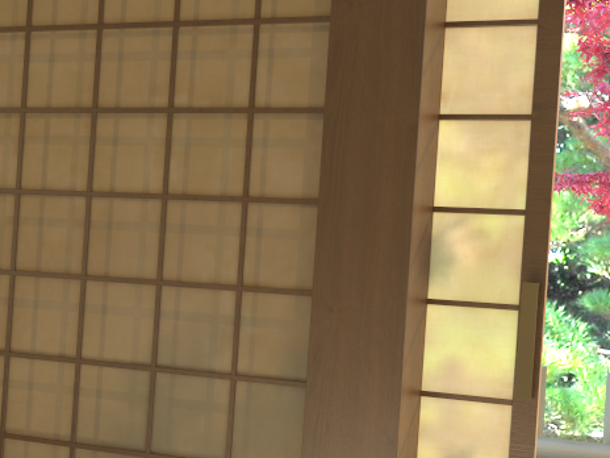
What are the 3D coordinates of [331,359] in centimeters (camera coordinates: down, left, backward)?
(34, -7, -305)

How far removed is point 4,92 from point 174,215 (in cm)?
71

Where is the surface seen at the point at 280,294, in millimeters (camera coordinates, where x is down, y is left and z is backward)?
(180, 68, -3211)

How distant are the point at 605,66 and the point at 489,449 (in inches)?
148

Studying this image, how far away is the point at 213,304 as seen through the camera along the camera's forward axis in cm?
329

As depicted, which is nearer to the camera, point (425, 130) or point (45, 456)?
point (425, 130)

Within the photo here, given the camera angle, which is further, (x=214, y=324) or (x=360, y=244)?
(x=214, y=324)

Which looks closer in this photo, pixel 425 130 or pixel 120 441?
pixel 425 130

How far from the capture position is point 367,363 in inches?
119

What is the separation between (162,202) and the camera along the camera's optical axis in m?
3.36

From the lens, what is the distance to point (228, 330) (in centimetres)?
327

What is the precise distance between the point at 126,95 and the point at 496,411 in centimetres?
139

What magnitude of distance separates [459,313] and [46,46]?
4.88 ft

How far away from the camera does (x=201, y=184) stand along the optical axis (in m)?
3.33

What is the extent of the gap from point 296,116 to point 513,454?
3.54ft

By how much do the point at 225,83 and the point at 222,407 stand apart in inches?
36.0

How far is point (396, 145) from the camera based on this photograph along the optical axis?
303 centimetres

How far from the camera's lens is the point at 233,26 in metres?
3.32

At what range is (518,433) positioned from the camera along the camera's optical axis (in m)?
3.06

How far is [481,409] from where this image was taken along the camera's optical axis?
3110 mm

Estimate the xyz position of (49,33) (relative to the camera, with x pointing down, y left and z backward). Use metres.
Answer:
(-0.59, 0.78, -3.54)
